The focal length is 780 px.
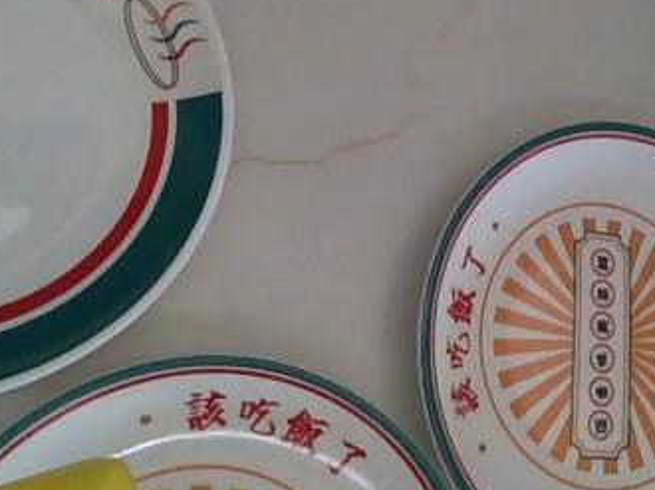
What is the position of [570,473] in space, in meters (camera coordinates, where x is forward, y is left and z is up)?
(0.294, -0.093, -0.087)

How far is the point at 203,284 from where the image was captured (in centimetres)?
27.0

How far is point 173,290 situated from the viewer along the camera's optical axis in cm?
26.7

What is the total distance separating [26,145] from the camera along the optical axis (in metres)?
0.257

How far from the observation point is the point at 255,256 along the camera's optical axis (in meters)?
0.275

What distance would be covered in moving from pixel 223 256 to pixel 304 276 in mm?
29

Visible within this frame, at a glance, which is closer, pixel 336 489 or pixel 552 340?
pixel 336 489

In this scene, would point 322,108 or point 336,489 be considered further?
point 322,108

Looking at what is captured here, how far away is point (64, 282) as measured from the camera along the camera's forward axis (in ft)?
0.819

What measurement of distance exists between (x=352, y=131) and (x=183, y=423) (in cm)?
11.9

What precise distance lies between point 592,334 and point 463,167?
84 millimetres

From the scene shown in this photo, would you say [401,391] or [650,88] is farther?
[650,88]

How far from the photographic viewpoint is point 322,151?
11.34 inches

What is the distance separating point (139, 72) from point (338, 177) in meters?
0.078

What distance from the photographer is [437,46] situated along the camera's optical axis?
307 mm

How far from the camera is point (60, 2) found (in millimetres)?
265

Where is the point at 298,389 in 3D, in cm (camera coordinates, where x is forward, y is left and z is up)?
(25.7, 0.9, -4.7)

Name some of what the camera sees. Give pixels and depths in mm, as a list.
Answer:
- plates (618, 358): 306 mm
